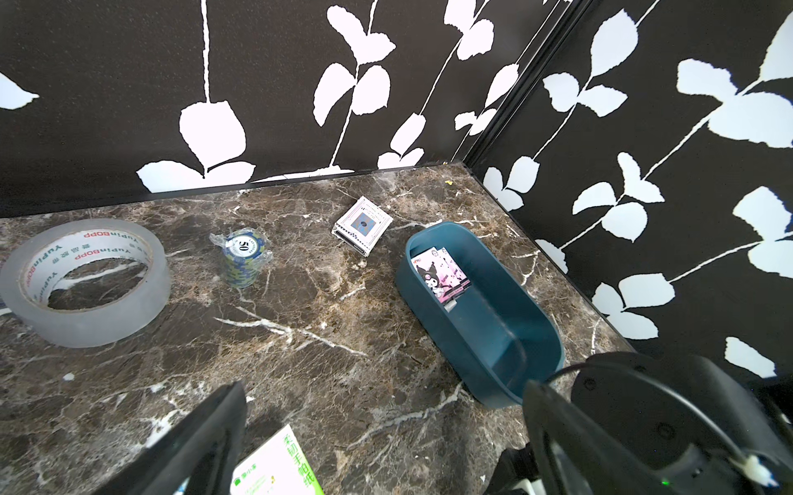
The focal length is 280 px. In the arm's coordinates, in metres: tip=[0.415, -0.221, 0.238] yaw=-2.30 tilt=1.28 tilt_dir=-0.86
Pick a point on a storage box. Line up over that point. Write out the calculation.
Storage box: pixel (506, 343)
Going straight down, the gripper lands at: (296, 475)
Gap right in the picture ≈ 0.293 m
Gap up in the picture ≈ 0.168 m
Picture right, in the arm's axes = (cos(yaw), sin(yaw)) = (cos(-2.30), sin(-2.30)) = (-0.666, -0.746)
Picture up, in the arm's axes = (-sin(yaw), cos(yaw)) = (0.746, -0.666)
Move = gap right · picture right + gap up · picture up = 0.293 · (-0.666, -0.746) + 0.168 · (0.746, -0.666) = (-0.070, -0.330) m
New position = tip + move = (0.415, -0.221) + (-0.070, -0.330) = (0.345, -0.551) m
Length of the move = √((-0.070)² + (-0.330)²) = 0.337 m
Lined up to begin with (within 0.02 m)? 0.337 ≥ 0.02, so no
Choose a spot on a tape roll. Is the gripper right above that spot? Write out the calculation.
Tape roll: pixel (94, 328)
Going straight down, the gripper lands at: (296, 475)
Gap right in the picture ≈ -0.181 m
Gap up in the picture ≈ 0.081 m
Picture right, in the arm's axes = (cos(yaw), sin(yaw)) = (cos(-2.30), sin(-2.30)) = (-0.666, -0.746)
Picture up, in the arm's axes = (-sin(yaw), cos(yaw)) = (0.746, -0.666)
Move = gap right · picture right + gap up · picture up = -0.181 · (-0.666, -0.746) + 0.081 · (0.746, -0.666) = (0.181, 0.081) m
New position = tip + move = (0.415, -0.221) + (0.181, 0.081) = (0.596, -0.140) m
Length of the move = √(0.181² + 0.081²) = 0.198 m
Lined up (within 0.02 m)? 0.198 ≥ 0.02, so no
